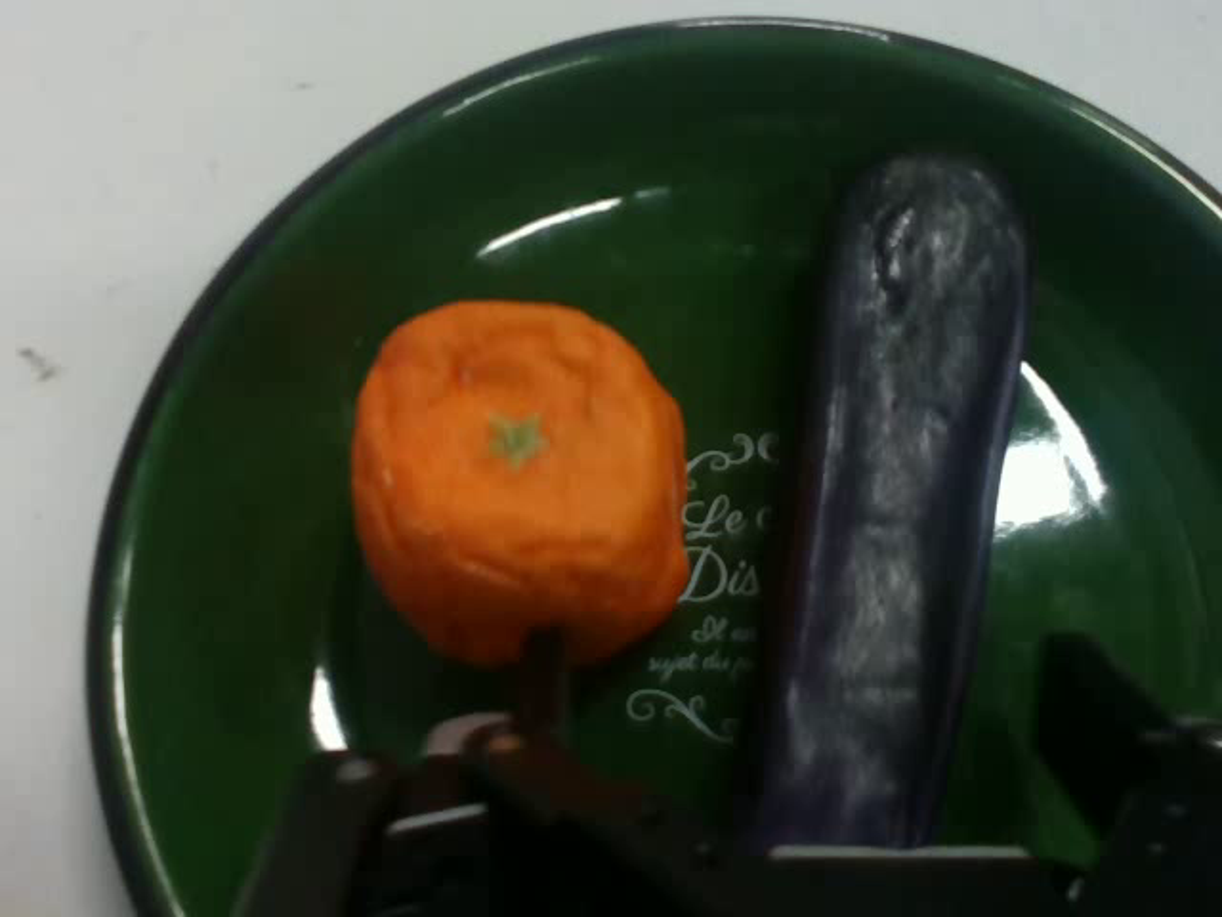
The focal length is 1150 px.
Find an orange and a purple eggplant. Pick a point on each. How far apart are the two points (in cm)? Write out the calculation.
Orange: at (518, 480), depth ≈ 18.6 cm
Purple eggplant: at (898, 518), depth ≈ 19.1 cm
Offset in the image plane ≈ 6.3 cm
Depth offset = 19.1 − 18.6 = 0.5 cm
Distance = √(offset in the image plane² + depth offset²) = √(6.3² + 0.5²) = 6.3 cm
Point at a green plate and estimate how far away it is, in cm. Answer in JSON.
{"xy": [212, 633], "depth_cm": 20.1}
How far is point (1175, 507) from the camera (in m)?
0.222
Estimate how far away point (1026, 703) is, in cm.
21.2
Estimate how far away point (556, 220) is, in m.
0.244
